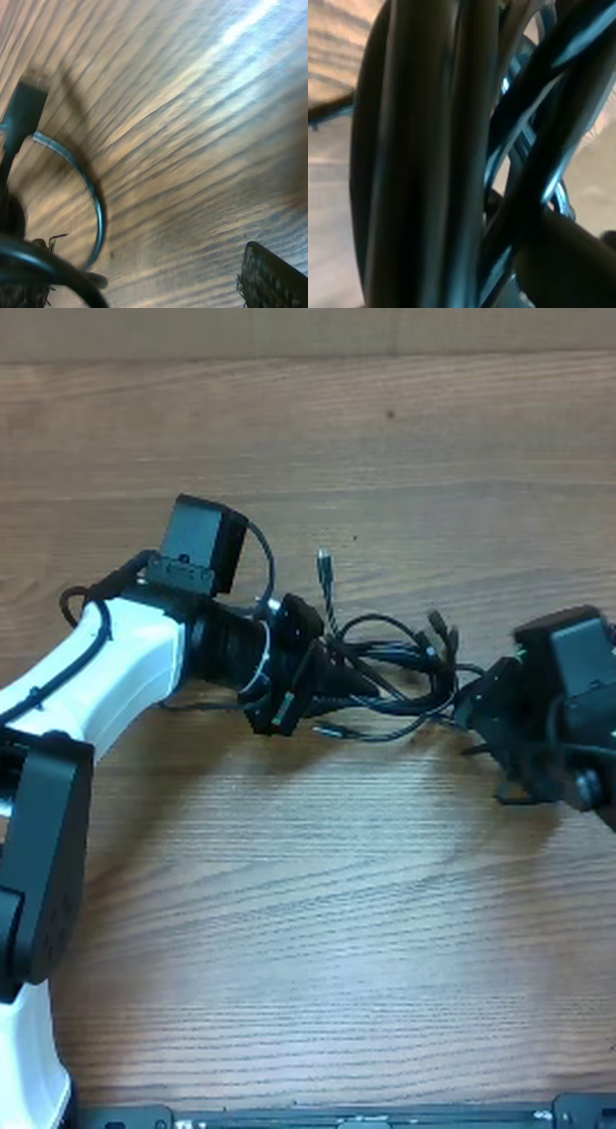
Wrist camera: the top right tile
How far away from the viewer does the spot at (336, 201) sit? 0.217 m
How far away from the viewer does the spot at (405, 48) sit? 0.061 m
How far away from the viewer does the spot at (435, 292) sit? 0.056 m
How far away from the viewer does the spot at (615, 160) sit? 0.813 m
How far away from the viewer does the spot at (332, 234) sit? 0.251 m
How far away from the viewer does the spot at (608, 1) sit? 0.087 m
